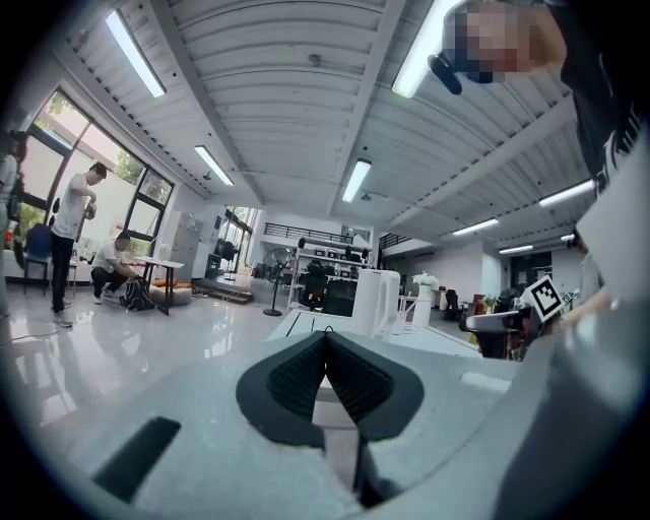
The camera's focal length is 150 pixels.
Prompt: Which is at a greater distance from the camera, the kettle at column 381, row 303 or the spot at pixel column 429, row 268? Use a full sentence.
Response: Between the kettle at column 381, row 303 and the spot at pixel column 429, row 268, the one lying at greater depth is the spot at pixel column 429, row 268.

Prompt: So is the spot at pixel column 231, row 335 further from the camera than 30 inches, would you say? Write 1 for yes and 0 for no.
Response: 1

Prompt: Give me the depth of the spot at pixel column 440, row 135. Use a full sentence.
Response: The spot at pixel column 440, row 135 is at a depth of 139.9 centimetres.

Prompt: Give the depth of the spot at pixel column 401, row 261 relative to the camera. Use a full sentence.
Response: Seen from the camera, the spot at pixel column 401, row 261 lies at a depth of 586.3 centimetres.

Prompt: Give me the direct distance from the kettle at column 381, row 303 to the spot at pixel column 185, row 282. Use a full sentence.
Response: Taking depth into account, the kettle at column 381, row 303 and the spot at pixel column 185, row 282 are 487.9 centimetres apart.

